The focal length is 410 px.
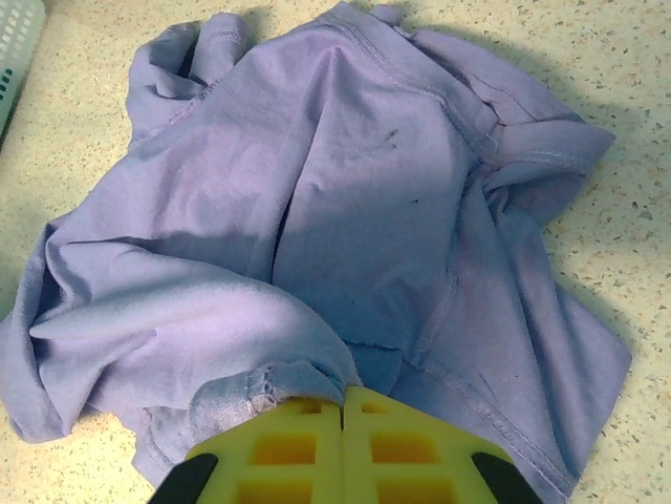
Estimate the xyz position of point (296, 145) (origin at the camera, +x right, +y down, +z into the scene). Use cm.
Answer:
(-2.6, -6.9, 25.7)

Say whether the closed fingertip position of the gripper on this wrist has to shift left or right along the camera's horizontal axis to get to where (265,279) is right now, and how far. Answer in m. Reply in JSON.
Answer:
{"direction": "left", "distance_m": 0.043}

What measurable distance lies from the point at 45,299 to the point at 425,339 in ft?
1.00

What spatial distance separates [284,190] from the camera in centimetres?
25.2

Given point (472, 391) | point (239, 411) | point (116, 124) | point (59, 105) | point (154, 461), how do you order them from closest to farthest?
point (239, 411) → point (472, 391) → point (154, 461) → point (116, 124) → point (59, 105)

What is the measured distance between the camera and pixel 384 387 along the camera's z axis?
19.9 cm

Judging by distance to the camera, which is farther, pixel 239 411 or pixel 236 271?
pixel 236 271

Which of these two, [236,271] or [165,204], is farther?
[165,204]

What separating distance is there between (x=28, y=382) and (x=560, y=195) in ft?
1.21

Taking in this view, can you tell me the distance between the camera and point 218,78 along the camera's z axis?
30.7 centimetres

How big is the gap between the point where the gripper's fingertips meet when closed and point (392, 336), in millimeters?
115

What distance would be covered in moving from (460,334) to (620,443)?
82 millimetres

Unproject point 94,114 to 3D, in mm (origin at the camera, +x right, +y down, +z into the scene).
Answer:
(-245, -143, 411)

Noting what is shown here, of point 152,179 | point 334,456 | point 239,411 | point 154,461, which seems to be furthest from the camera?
point 152,179

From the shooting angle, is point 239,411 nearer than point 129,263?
Yes

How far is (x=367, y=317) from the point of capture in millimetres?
211

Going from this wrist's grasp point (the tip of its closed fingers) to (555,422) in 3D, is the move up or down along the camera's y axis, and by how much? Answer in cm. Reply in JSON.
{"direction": "down", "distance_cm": 4.1}

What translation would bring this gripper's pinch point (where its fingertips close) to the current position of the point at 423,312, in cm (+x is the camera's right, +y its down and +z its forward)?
(4.2, -0.6, 11.5)

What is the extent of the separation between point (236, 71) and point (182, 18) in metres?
0.16

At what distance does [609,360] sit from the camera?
183 mm

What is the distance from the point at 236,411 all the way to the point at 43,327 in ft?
0.91

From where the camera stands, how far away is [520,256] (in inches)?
7.96

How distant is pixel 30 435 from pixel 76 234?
15.5cm

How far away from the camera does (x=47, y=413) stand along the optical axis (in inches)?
11.64

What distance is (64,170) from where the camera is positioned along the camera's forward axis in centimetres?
41.3

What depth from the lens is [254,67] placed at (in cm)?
27.8

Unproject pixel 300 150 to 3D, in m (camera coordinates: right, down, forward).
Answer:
(-0.023, -0.066, 0.256)
